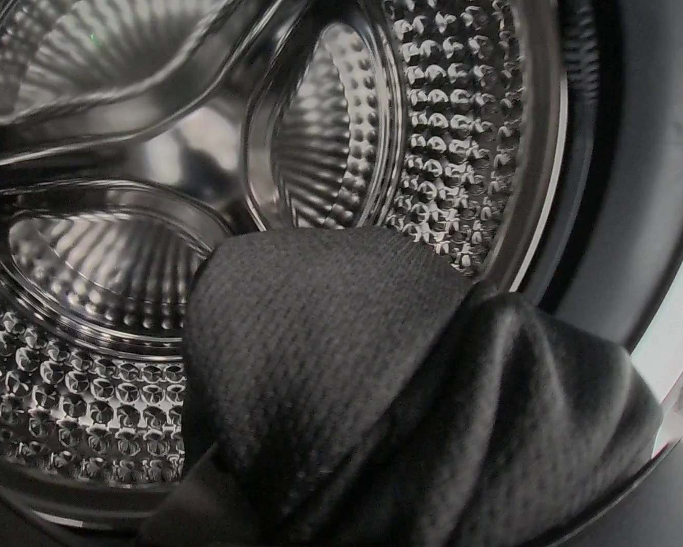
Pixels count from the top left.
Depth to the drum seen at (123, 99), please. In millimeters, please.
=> It's 134 millimeters away.
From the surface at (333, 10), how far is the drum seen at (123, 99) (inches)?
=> About 8.7 inches apart.
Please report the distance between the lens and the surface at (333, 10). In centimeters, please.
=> 19.2 centimeters or so.
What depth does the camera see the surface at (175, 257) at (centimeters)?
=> Around 23.4 centimeters.
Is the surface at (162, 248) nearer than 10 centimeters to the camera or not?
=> No
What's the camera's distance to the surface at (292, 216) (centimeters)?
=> Estimated at 28.2 centimeters.
